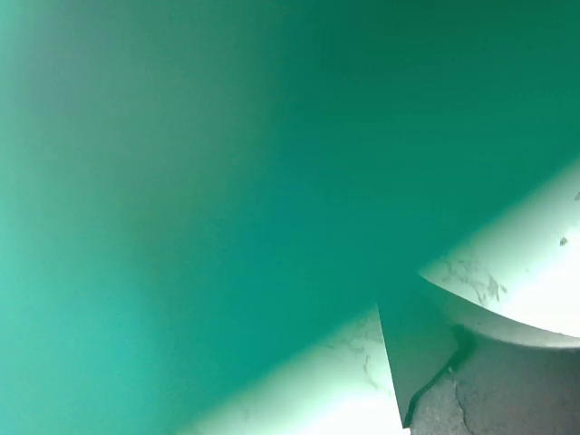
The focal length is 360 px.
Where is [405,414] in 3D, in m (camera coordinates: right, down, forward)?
(0.034, 0.060, 0.108)

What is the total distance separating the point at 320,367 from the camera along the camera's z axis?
0.218 meters

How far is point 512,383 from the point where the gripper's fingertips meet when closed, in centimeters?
10.1

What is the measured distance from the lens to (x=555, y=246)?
176 mm

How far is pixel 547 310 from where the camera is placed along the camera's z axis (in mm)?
176

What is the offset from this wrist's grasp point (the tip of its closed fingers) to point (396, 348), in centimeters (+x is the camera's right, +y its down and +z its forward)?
(3.5, 2.4, -3.3)

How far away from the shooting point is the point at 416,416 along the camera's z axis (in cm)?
9.8

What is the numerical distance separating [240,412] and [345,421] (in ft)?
0.238

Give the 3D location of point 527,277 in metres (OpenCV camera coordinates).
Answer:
(0.119, 0.030, 0.180)

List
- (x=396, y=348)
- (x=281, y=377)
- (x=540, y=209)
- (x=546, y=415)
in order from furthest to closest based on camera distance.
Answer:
(x=281, y=377)
(x=540, y=209)
(x=396, y=348)
(x=546, y=415)

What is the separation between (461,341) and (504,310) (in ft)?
0.450

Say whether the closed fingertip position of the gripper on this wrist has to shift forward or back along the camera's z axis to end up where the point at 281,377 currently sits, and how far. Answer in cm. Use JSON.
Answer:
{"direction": "forward", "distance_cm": 7.8}

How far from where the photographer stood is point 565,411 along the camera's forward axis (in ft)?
0.158

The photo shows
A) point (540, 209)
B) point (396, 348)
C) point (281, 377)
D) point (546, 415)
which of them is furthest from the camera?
point (281, 377)

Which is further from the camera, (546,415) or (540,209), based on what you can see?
(540,209)

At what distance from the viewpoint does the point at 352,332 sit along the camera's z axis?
0.695 feet

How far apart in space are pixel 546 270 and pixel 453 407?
139 mm

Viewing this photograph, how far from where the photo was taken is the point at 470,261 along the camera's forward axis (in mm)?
190

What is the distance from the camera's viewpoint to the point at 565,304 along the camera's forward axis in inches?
6.81

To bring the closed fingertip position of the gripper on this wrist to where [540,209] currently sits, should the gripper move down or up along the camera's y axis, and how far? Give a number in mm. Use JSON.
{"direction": "up", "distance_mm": 23}

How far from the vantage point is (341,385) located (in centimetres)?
21.3

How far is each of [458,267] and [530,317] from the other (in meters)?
0.041

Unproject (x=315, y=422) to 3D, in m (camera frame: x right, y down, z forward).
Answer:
(0.013, 0.126, 0.217)

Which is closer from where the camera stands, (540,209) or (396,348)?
(396,348)

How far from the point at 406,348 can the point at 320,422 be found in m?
0.141

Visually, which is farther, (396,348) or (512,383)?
(396,348)

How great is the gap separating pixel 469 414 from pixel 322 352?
155 mm
